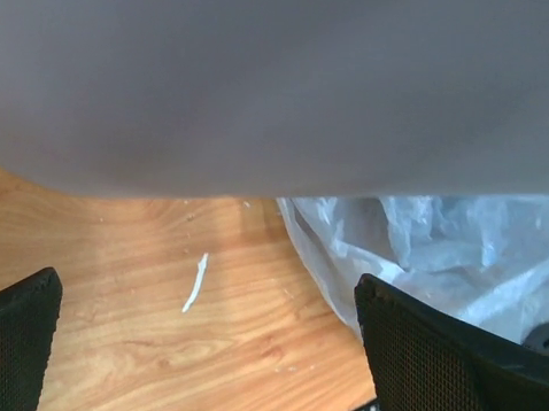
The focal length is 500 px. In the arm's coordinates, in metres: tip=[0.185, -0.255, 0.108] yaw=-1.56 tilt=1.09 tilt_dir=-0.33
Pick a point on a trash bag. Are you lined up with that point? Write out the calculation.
Trash bag: pixel (504, 258)
Where the gripper would land if lowered straight down: (90, 280)
Offset right in the image ≈ 0.186 m
Offset up in the image ≈ 0.015 m
Image right, in the arm's axes = (cos(yaw), sin(yaw)) = (cos(-1.56), sin(-1.56)) = (0.011, -1.000)
Image up, in the arm's axes = (-sin(yaw), cos(yaw)) = (1.000, 0.011)
Move = offset right * image right + offset up * image up = 0.186 * (0.011, -1.000) + 0.015 * (1.000, 0.011) = (0.017, -0.186) m
New position = tip + move = (0.185, -0.255) + (0.017, -0.186) = (0.202, -0.441) m
Length of the move = sqrt(0.017^2 + (-0.186)^2) = 0.187 m
Lined up (within 0.02 m)? 0.187 >= 0.02, so no
